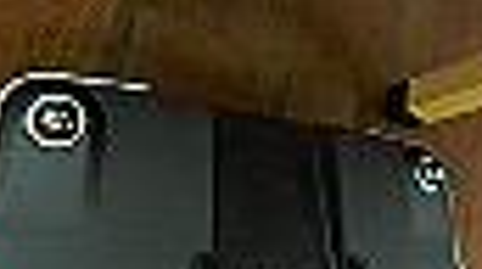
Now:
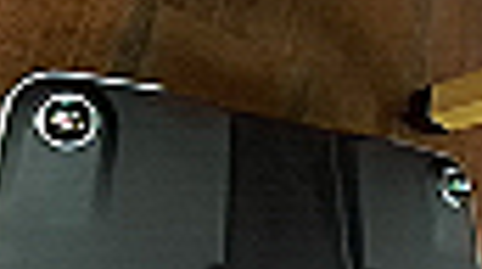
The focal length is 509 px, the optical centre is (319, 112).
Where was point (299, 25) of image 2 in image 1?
[279, 23]
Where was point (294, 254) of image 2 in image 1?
[278, 244]
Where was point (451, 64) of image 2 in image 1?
[427, 58]
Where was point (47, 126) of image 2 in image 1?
[36, 126]
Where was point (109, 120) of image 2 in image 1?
[97, 120]
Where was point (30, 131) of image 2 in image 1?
[19, 132]
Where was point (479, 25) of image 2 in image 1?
[454, 19]
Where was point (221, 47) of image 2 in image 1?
[202, 47]
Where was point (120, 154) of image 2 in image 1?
[108, 153]
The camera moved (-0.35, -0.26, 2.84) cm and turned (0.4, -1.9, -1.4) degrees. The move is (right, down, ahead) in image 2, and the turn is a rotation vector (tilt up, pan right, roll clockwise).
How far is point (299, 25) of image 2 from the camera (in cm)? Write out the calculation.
Match in image 1: (279, 23)
Lens distortion: small
Corrected for the turn = (279, 23) rotated by (-0.4, 1.9, 1.4) degrees = (298, 26)
Shift in x = 298 - 299 = -1 px, too small to triangulate
Depth ≈ 103.8 cm
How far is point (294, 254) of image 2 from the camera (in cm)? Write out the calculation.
Match in image 1: (278, 244)
Lens distortion: small
Corrected for the turn = (278, 244) rotated by (-0.4, 1.9, 1.4) degrees = (292, 247)
Shift in y = 247 - 254 = -7 px, too small to triangulate
Depth ≈ 60.7 cm
